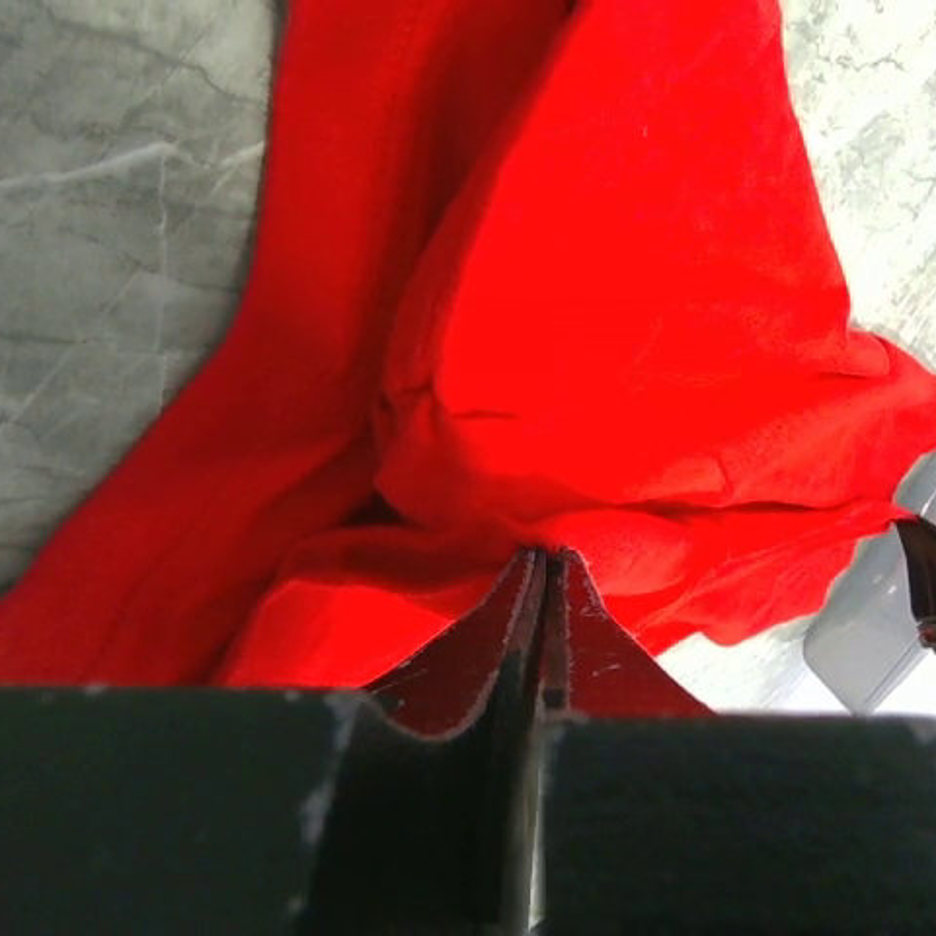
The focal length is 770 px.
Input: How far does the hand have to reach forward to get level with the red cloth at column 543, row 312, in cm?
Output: Something like 5.0 centimetres.
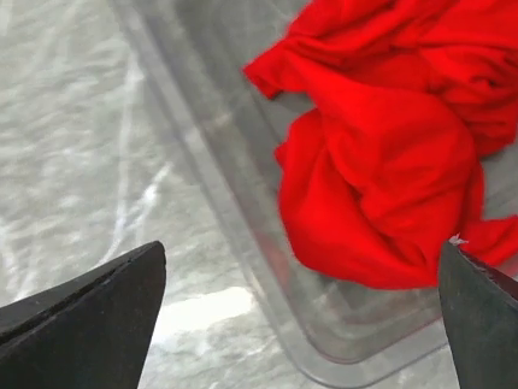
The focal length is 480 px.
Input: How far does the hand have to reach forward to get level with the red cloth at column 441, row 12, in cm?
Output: Something like 24.2 centimetres.
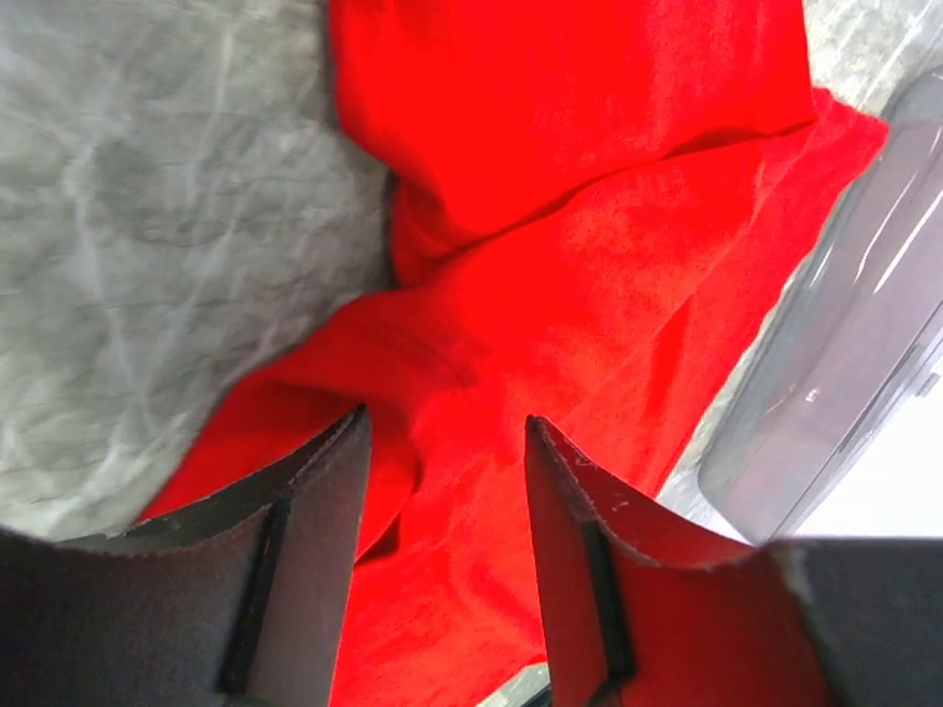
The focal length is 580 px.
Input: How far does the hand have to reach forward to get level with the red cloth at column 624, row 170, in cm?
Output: Something like 7.4 centimetres.
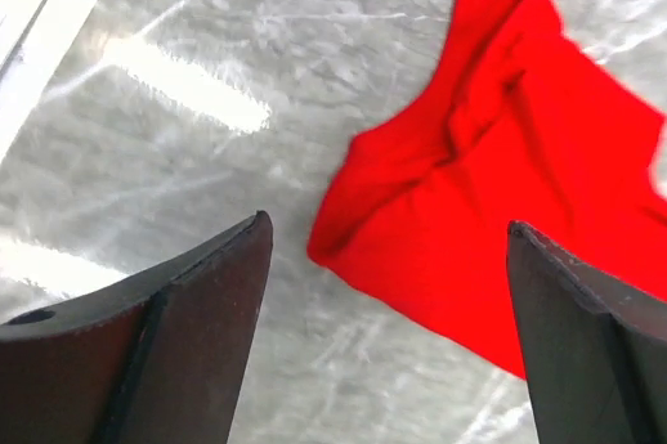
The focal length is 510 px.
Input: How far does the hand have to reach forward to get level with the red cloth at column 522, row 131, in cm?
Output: Something like 17.3 centimetres.
